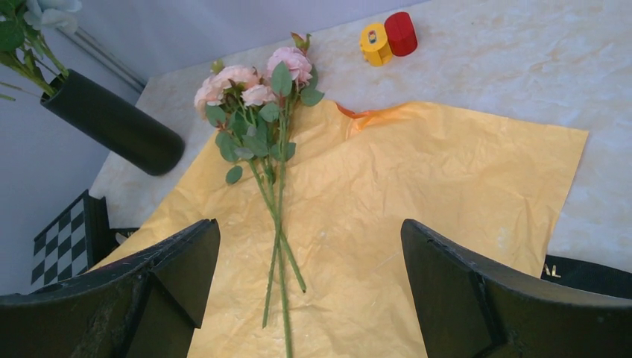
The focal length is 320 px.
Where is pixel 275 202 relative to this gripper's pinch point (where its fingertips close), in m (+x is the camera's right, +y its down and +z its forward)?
(-0.054, 0.010, 0.310)

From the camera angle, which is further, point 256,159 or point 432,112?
point 256,159

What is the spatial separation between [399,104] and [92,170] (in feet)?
2.489

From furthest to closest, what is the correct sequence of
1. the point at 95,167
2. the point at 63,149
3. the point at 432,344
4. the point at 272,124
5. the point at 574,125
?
the point at 95,167 → the point at 63,149 → the point at 272,124 → the point at 574,125 → the point at 432,344

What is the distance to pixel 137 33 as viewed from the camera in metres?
0.731

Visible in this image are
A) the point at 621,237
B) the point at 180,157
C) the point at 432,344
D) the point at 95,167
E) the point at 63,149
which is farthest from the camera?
the point at 95,167

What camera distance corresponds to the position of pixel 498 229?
31.7 centimetres

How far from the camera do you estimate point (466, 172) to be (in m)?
0.356

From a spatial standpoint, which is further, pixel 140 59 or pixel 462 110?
pixel 140 59

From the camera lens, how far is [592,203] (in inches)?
11.52

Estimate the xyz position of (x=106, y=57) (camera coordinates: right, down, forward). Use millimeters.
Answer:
(-532, -315, 809)

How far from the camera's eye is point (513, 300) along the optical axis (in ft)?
0.216

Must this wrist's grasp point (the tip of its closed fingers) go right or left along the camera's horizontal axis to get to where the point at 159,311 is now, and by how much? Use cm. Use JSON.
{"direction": "left", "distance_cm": 4.1}

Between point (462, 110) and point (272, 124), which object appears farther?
point (272, 124)

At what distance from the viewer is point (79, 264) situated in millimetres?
549

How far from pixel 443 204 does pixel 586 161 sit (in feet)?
0.453

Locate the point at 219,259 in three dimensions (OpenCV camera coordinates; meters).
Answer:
(-0.136, 0.111, 0.452)

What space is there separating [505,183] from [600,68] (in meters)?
0.167

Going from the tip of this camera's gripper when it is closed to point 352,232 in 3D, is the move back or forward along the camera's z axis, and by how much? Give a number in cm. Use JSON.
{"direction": "forward", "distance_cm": 23.8}

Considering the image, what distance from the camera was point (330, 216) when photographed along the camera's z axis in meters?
0.408

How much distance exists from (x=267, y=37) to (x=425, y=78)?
1.193 feet

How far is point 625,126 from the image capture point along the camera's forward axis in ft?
1.015

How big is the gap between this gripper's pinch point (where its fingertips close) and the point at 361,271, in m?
0.233

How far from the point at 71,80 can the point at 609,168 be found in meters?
0.680

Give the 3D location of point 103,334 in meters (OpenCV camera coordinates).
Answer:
(-0.046, 0.033, 0.068)

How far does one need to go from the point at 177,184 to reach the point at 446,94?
0.464 metres

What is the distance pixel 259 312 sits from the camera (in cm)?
39.5
